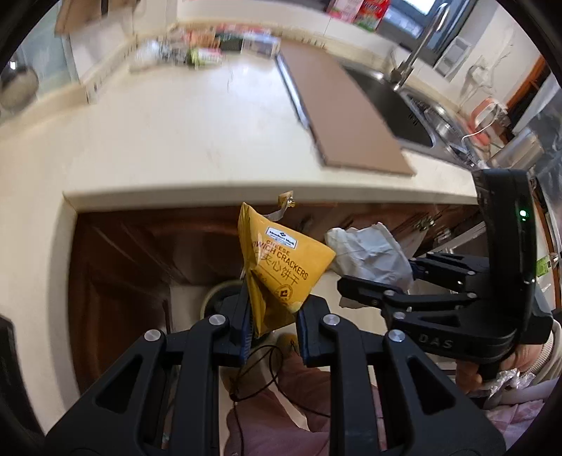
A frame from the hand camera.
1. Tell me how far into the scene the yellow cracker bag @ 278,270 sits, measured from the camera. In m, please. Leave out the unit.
0.084
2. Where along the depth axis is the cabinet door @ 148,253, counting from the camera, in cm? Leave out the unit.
36.8
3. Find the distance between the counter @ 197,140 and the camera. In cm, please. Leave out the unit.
22.2
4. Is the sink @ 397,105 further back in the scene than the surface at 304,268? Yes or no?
Yes.
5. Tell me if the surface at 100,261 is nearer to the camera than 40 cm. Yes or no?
Yes.
